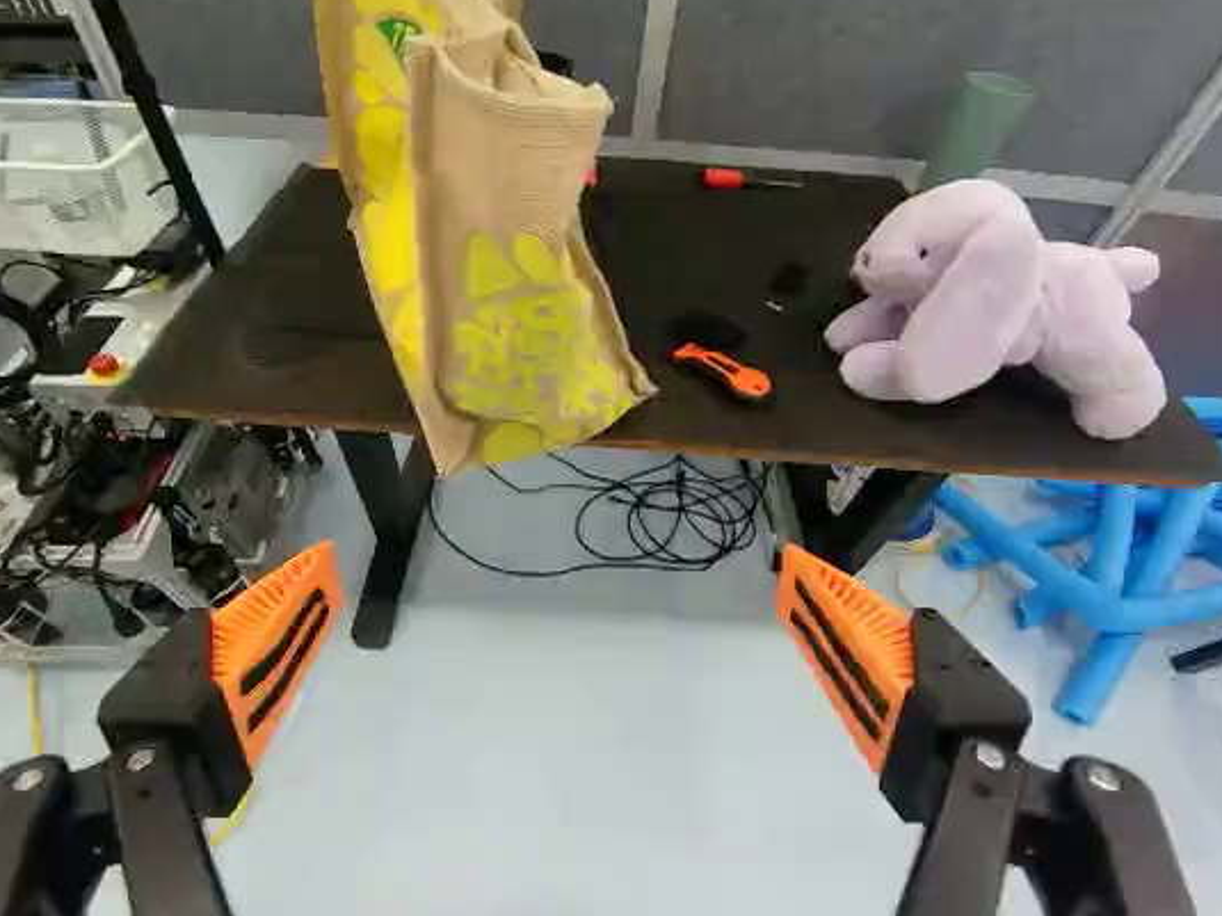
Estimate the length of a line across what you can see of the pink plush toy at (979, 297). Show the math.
Physical size: about 24.0 cm
Endpoints: (854, 276), (1130, 324)
Size in the image = sqrt((1130 - 854)^2 + (324 - 276)^2) = 280 px
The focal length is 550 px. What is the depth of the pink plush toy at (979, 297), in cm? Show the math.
Distance = focal length * physical size / size in the image = 550 * 24.0 / 280 = 47.1 cm
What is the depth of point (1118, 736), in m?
0.93
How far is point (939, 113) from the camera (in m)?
0.88
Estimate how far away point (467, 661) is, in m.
0.97
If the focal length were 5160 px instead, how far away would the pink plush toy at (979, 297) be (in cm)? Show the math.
Distance = focal length * physical size / size in the image = 5160 * 24.0 / 280 = 442.3 cm
